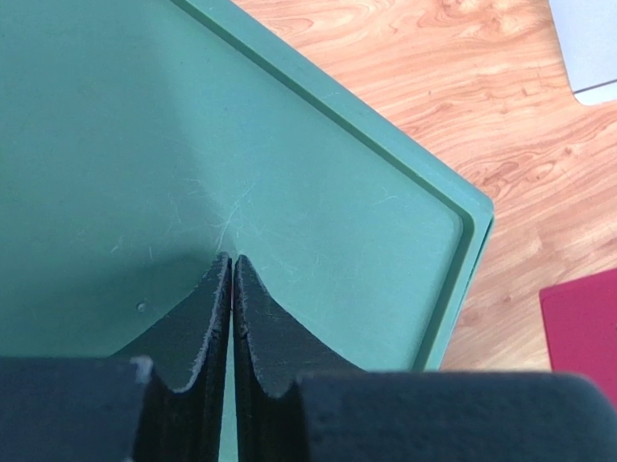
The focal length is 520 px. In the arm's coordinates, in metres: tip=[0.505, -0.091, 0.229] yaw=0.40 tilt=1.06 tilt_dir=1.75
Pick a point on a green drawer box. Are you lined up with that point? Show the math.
Green drawer box: pixel (11, 125)
Going straight down, the gripper lands at: (227, 270)
Error right in the image: about -0.060 m
Error up in the image: about 0.035 m
Image right, in the arm's axes = (cos(yaw), sin(yaw)) = (cos(0.40), sin(0.40)) = (0.921, 0.389)
Image up, in the arm's axes = (-sin(yaw), cos(yaw)) = (-0.389, 0.921)
Move = error right * image right + error up * image up = -0.060 * (0.921, 0.389) + 0.035 * (-0.389, 0.921) = (-0.069, 0.009) m
Target = tip + move = (0.505, -0.091) + (-0.069, 0.009) = (0.436, -0.082) m
Distance to move = sqrt((-0.069)^2 + 0.009^2) = 0.070 m
Lined up (within 0.02 m)? 0.070 >= 0.02, so no
